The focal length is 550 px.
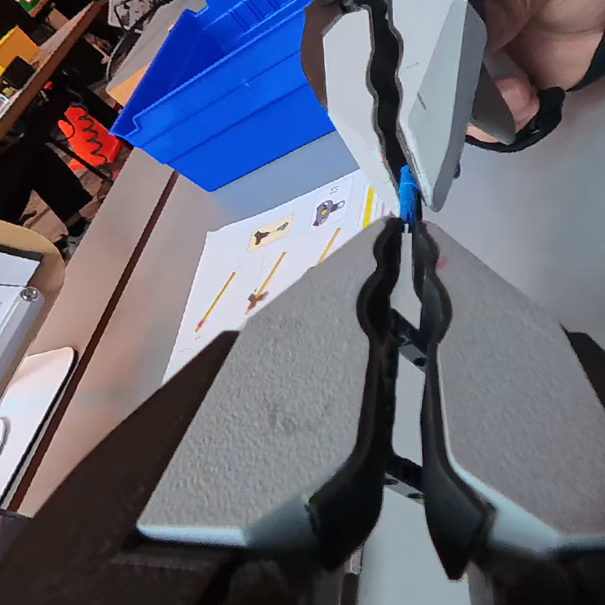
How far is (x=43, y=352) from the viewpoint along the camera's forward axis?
2.065 ft

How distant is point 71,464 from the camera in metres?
0.464

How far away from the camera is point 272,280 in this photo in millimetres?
406

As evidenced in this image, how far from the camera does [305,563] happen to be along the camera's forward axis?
72 millimetres

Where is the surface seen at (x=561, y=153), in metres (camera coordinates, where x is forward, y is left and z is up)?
(0.284, -0.148, 0.086)

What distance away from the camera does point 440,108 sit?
15.1 cm

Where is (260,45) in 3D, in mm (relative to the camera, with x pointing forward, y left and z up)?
(411, 25, 192)

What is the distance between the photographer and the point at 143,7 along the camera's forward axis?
2941 millimetres

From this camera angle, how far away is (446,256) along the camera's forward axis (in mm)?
112

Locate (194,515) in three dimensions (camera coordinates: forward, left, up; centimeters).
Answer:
(7.1, 1.2, -2.5)

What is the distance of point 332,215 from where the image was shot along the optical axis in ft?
1.302

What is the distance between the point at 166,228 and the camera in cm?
60.1
